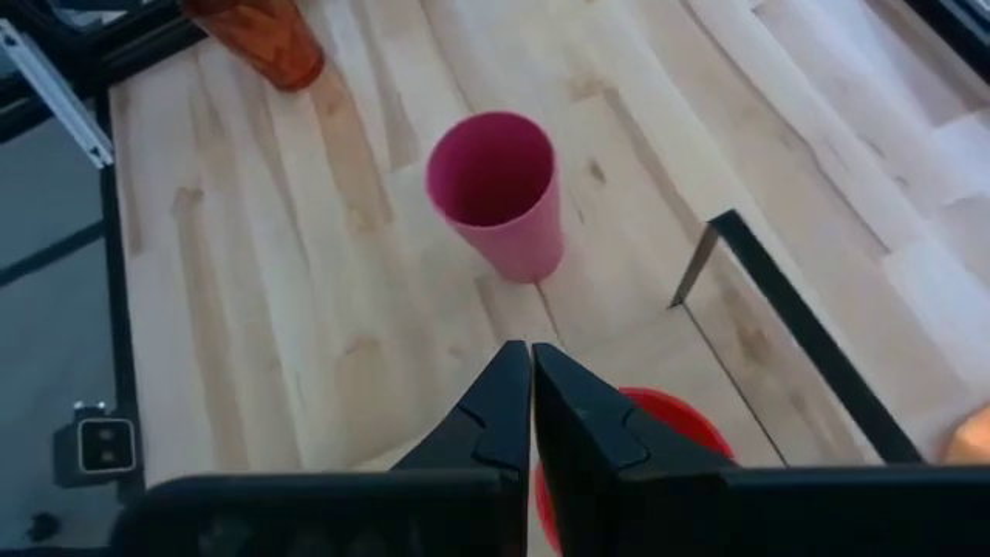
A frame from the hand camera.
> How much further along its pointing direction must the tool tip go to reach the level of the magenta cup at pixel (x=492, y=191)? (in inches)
10.1 in.
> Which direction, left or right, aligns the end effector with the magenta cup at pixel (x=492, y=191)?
Left.
